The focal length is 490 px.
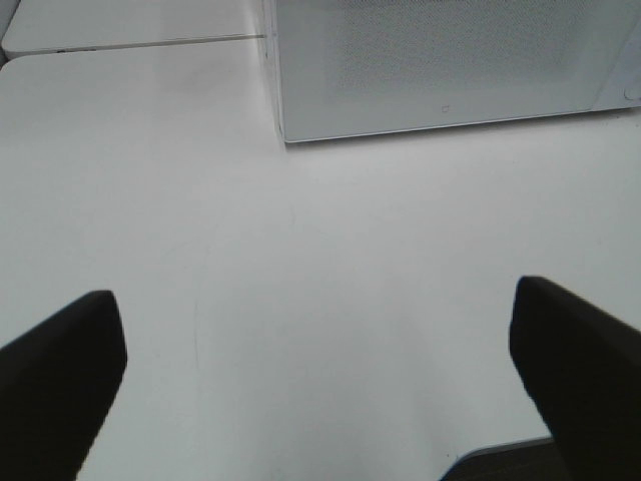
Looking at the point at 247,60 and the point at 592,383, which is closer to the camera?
the point at 592,383

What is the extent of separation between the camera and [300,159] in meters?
0.544

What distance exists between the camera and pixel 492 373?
384mm

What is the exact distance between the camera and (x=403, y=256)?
17.99 inches

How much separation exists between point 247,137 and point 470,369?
0.342 meters

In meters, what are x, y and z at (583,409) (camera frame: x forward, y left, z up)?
(0.096, -0.051, -0.037)

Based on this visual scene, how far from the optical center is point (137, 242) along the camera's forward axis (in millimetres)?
470

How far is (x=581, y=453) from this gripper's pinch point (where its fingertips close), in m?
0.058

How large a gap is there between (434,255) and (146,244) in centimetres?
26.9

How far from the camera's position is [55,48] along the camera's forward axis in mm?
693

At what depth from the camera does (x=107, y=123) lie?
0.587m

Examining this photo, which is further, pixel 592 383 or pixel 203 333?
pixel 203 333

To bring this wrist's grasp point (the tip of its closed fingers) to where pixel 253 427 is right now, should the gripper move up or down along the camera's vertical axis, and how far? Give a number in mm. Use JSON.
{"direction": "down", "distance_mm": 118}

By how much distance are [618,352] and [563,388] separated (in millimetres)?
21

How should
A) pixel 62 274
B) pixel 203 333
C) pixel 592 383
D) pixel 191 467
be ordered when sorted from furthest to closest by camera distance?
pixel 62 274 → pixel 203 333 → pixel 191 467 → pixel 592 383

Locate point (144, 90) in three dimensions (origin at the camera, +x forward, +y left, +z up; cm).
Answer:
(63.0, 22.0, 16.2)

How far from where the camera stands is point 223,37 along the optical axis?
28.15 inches

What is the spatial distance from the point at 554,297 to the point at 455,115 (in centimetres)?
47.0

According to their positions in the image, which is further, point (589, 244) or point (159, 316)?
point (589, 244)

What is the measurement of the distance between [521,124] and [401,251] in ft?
0.797

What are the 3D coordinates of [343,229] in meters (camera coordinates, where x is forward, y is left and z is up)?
(0.478, -0.024, -0.011)

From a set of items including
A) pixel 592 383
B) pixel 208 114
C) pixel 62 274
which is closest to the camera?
pixel 592 383

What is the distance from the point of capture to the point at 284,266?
451 millimetres

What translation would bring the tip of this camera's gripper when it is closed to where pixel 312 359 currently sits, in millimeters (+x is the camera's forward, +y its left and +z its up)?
(270, 4, -79)

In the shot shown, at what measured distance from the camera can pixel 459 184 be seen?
51.7 centimetres

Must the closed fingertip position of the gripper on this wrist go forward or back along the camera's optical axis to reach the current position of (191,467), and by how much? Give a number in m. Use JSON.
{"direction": "forward", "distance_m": 0.220}

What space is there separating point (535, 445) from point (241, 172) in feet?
1.189
